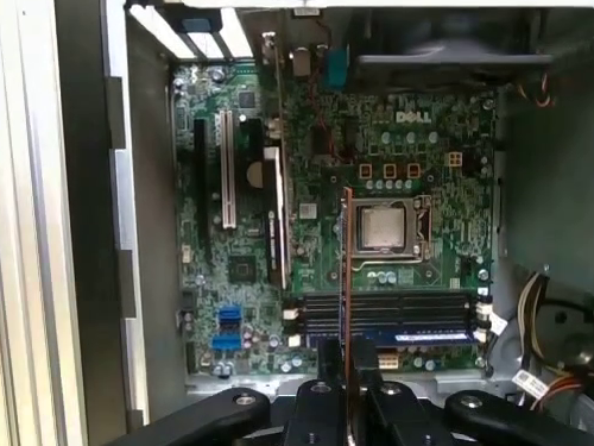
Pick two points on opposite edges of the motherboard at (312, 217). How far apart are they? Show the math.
Actual size ≈ 24.6 cm
Edge pixels: (179, 221), (492, 212)
Apparent size = √((492 - 179)² + (221 - 212)²) = 313 px
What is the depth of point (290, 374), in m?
0.383
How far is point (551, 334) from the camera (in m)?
0.392
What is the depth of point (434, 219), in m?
0.369
